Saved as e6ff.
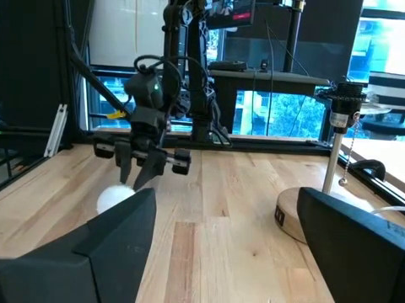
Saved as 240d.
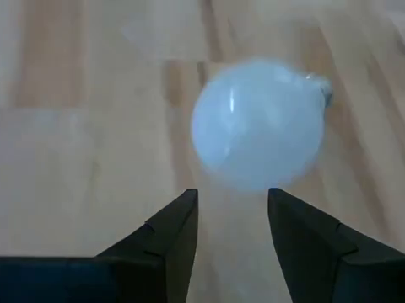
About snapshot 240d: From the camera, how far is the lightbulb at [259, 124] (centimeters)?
17.1 centimeters.
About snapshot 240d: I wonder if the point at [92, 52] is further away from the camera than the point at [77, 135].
Yep.
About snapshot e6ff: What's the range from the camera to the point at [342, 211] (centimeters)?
7.9 centimeters.
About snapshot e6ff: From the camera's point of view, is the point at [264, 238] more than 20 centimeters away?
Yep.
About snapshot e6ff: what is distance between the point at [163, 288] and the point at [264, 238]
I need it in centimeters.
16.7 centimeters.
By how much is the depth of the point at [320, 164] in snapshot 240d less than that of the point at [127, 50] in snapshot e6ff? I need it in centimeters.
268.4 centimeters.
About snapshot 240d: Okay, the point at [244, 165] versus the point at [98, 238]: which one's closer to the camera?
The point at [98, 238].
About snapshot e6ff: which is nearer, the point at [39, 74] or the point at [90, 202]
The point at [90, 202].
